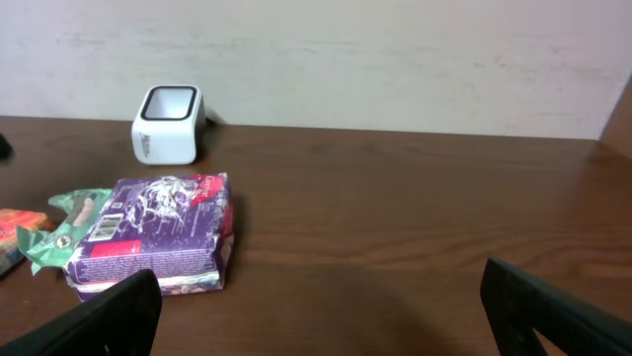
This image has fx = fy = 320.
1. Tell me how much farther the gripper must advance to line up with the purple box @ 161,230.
153 millimetres.
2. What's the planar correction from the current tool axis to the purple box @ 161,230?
Left 129 millimetres, down 82 millimetres.
